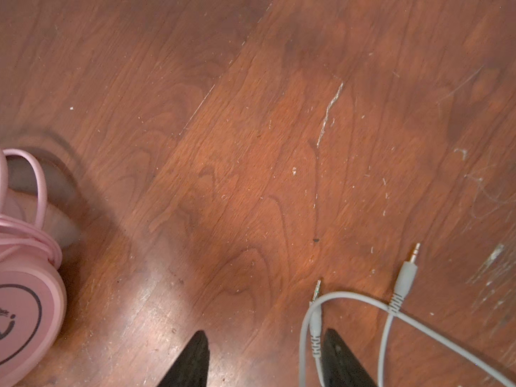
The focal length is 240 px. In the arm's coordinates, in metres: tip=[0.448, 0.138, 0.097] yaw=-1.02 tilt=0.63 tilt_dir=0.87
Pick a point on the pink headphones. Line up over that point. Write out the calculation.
Pink headphones: at (0, 285)
Where the gripper would land: (287, 294)
Offset right in the image ≈ -0.196 m
Offset up in the image ≈ 0.008 m
Image right, in the arm's axes = (cos(yaw), sin(yaw)) = (cos(-1.02), sin(-1.02)) = (0.523, -0.852)
Image up, in the arm's axes = (-sin(yaw), cos(yaw)) = (0.852, 0.523)
Move = offset right × image right + offset up × image up = -0.196 × (0.523, -0.852) + 0.008 × (0.852, 0.523) = (-0.096, 0.171) m
Goal = tip + move = (0.448, 0.138) + (-0.096, 0.171) = (0.352, 0.309) m
Distance to move = √((-0.096)² + 0.171²) = 0.196 m
Lined up to begin with (within 0.02 m)? 0.196 ≥ 0.02, so no
